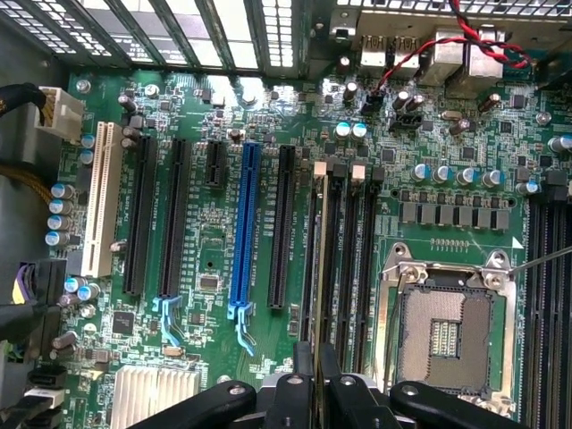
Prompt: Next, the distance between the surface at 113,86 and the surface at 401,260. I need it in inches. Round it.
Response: 8 in

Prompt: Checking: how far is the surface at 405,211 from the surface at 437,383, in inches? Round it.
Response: 4 in

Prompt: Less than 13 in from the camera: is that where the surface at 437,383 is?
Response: yep

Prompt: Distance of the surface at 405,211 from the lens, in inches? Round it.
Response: 8 in

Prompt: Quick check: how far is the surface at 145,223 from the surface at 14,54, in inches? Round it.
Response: 4 in

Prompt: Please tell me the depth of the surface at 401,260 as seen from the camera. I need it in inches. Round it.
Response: 8 in

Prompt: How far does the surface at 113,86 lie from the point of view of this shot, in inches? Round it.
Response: 8 in

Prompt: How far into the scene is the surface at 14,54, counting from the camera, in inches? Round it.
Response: 7 in

